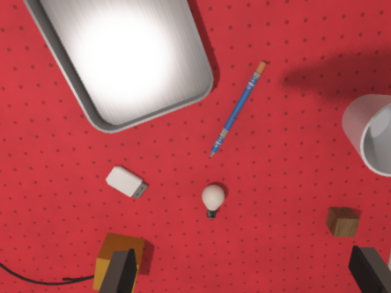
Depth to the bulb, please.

About 409 millimeters

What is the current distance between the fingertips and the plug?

About 321 millimeters

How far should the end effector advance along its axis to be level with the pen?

About 281 millimeters

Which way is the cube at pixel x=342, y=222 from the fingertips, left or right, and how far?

Right: 172 millimeters

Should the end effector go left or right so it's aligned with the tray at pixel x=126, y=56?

Left

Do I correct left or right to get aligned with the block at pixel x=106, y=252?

Left

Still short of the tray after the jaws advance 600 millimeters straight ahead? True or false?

False

